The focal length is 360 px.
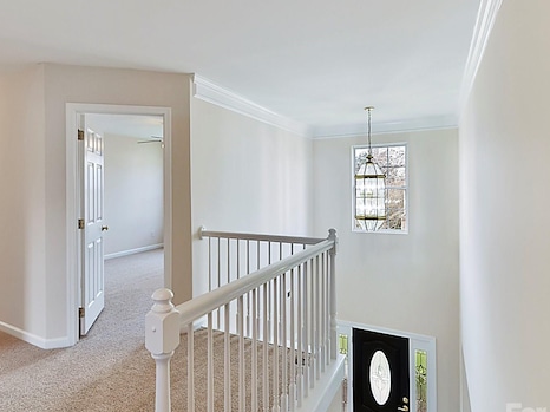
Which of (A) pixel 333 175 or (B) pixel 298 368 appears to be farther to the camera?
(A) pixel 333 175

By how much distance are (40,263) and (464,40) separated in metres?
3.71

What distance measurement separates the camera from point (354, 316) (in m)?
6.05

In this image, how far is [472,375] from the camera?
3.30 m

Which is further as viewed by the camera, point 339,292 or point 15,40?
point 339,292

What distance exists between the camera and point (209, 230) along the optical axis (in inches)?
136

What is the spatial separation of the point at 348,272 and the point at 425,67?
370cm

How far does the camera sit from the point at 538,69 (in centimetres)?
119

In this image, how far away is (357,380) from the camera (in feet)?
19.9

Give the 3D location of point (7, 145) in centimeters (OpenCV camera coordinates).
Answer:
(-242, -55, 303)

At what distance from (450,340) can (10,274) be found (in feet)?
17.9

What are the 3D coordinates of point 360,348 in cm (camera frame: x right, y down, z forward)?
(137, 231, 604)

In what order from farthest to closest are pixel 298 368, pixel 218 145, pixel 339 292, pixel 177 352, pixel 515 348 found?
1. pixel 339 292
2. pixel 218 145
3. pixel 177 352
4. pixel 298 368
5. pixel 515 348

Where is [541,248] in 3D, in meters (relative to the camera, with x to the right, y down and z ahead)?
(0.85, 0.13, 1.22)

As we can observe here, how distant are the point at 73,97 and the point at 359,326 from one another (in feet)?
17.1

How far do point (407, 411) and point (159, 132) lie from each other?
620 cm

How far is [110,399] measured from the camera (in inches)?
86.0

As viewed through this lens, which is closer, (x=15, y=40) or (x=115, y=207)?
(x=15, y=40)

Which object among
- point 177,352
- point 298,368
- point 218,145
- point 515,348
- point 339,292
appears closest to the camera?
point 515,348

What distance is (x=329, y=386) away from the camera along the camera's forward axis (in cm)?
258

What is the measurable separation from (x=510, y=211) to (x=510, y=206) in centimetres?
3

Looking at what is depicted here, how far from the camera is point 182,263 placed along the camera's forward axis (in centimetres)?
316

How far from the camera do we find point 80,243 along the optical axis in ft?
9.68
